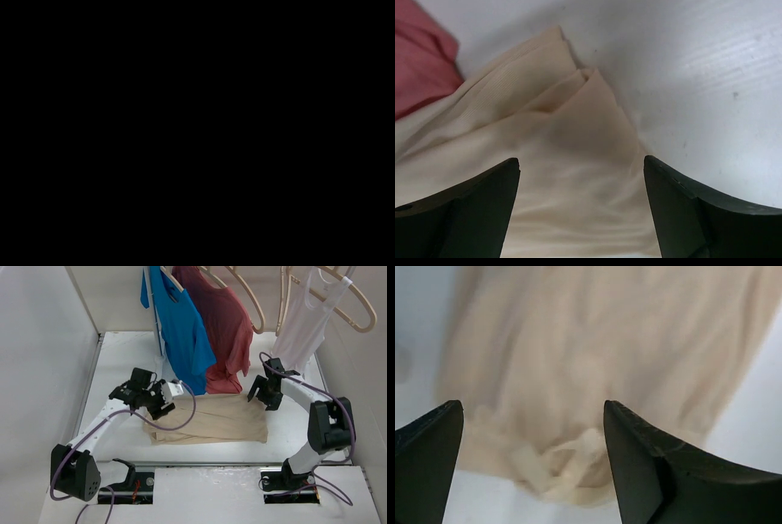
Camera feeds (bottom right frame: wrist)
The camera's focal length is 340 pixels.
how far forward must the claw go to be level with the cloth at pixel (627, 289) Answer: around 108 millimeters
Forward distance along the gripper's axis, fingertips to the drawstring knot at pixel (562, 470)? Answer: around 26 millimeters
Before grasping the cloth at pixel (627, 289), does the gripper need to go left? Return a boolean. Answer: false
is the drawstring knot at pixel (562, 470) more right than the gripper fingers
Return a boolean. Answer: true
